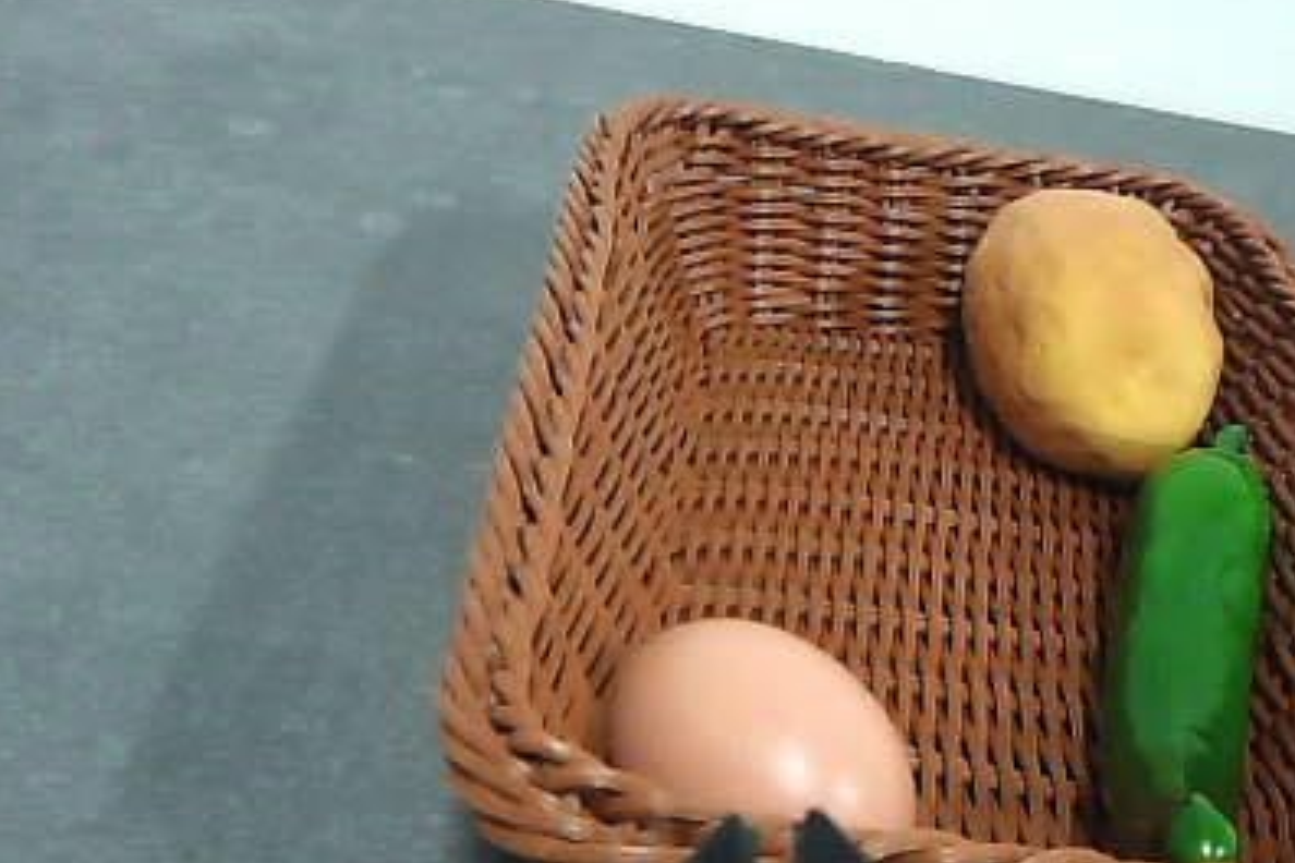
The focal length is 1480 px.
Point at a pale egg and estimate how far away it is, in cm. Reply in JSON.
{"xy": [753, 727], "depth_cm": 23.8}
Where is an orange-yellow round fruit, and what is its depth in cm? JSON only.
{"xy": [1097, 325], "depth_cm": 36.7}
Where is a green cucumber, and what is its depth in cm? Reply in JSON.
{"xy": [1185, 642], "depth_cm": 29.9}
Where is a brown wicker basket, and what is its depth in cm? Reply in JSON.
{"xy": [691, 371], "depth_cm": 40.3}
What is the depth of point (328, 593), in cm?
31.8
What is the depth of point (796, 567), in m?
0.343
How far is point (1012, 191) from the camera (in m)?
0.431
